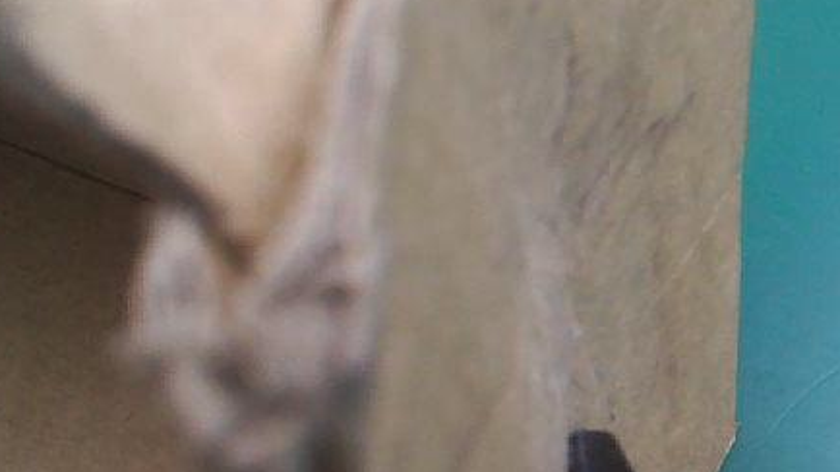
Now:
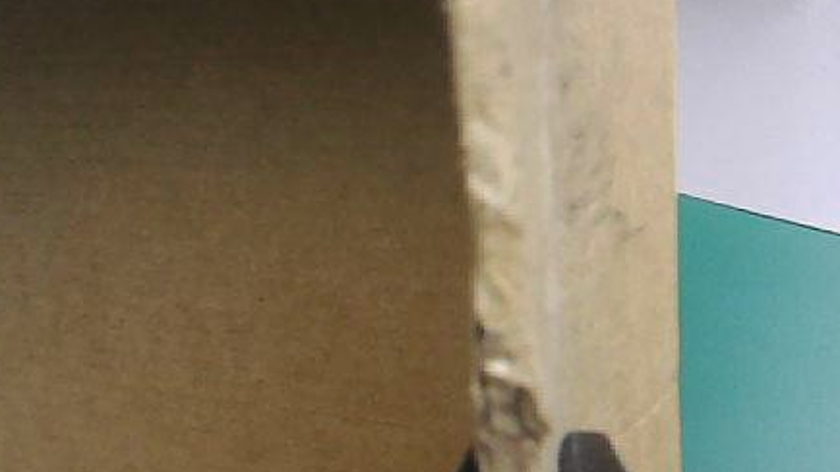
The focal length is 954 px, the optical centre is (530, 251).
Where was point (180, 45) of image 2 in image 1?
out of view
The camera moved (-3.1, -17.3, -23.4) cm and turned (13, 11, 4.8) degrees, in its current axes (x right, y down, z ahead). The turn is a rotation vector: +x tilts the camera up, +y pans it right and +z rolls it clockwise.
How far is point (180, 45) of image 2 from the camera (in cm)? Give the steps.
In image 1: out of view, so can't triangulate
Depth by eye: about 22.0 cm
